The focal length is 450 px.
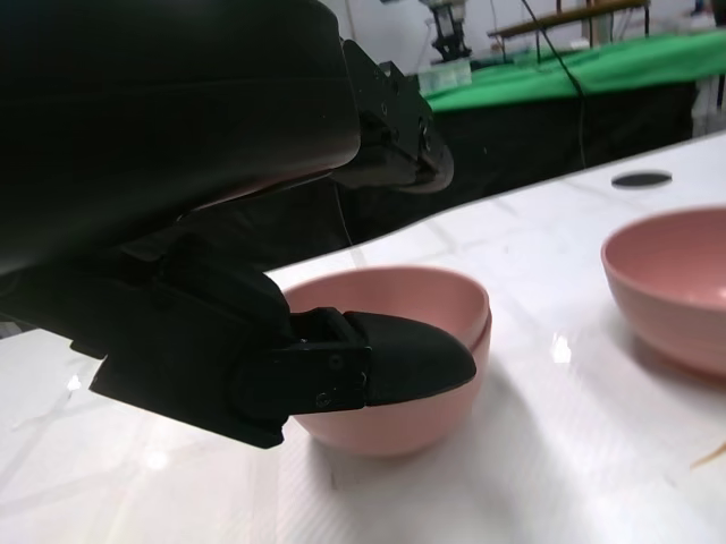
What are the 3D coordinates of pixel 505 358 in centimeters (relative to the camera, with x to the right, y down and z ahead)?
(8.5, 5.4, 28.0)

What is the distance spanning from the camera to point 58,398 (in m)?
0.366

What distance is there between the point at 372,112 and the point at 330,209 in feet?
2.529

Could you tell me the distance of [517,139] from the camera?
0.857 meters

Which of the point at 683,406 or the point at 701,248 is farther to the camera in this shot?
the point at 701,248

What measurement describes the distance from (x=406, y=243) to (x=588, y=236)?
7.11 inches

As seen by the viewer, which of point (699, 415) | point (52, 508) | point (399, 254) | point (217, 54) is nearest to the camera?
point (217, 54)

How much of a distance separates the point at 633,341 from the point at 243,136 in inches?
10.69

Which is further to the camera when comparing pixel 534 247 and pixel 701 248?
pixel 534 247

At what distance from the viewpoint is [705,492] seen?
0.176m

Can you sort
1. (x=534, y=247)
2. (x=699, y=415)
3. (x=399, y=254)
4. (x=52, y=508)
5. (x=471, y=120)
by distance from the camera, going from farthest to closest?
1. (x=471, y=120)
2. (x=399, y=254)
3. (x=534, y=247)
4. (x=52, y=508)
5. (x=699, y=415)

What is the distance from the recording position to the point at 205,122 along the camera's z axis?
2.52 inches

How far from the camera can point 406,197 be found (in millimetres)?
874

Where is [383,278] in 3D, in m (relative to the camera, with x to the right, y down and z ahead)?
(0.009, 0.004, 0.279)

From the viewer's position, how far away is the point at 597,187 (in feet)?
1.686

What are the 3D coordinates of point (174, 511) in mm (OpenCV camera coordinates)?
(-101, 124, 230)

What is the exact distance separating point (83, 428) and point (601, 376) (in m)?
0.344

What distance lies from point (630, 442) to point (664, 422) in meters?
0.021

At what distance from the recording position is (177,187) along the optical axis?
63 millimetres

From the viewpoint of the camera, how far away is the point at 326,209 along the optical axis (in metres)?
0.869

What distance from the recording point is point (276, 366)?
10.6 centimetres

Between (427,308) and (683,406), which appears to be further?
(427,308)

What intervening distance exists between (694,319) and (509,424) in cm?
9.8
